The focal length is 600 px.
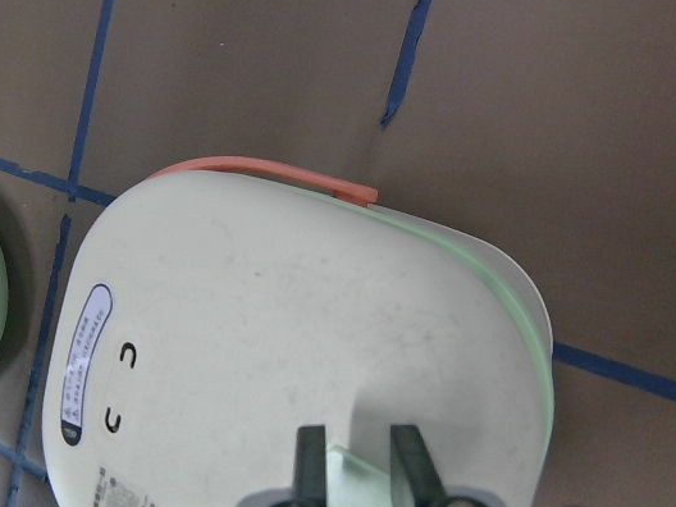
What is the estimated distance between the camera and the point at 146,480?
0.212 meters

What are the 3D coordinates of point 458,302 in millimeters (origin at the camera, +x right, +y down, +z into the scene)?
(36, 15, 180)

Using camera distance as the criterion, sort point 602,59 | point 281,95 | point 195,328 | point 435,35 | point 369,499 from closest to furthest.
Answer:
1. point 369,499
2. point 195,328
3. point 602,59
4. point 435,35
5. point 281,95

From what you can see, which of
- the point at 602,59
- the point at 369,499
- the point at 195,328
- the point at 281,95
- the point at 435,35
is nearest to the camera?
the point at 369,499

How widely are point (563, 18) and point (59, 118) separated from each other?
1.237ft

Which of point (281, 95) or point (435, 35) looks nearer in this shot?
point (435, 35)

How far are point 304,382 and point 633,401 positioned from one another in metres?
0.222

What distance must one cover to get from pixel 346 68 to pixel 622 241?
193 millimetres

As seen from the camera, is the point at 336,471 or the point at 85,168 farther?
the point at 85,168

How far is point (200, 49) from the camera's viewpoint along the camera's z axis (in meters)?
0.420

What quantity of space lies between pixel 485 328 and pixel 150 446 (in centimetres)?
12.5

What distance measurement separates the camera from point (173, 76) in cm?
42.9

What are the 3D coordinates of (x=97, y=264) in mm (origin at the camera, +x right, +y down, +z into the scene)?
(-92, 4, 224)

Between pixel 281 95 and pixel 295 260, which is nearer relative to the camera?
pixel 295 260

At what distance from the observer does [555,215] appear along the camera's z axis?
1.108ft

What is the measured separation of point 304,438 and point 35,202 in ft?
1.388

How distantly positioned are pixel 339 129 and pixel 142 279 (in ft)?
0.670

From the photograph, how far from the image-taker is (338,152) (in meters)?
0.384

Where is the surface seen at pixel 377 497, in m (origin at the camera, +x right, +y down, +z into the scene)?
(0.012, 0.073, 0.180)

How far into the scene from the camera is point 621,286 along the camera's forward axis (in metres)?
0.327

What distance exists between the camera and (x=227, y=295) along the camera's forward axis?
0.199 meters

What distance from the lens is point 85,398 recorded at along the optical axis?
0.738 ft

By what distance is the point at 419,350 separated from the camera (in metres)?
0.177
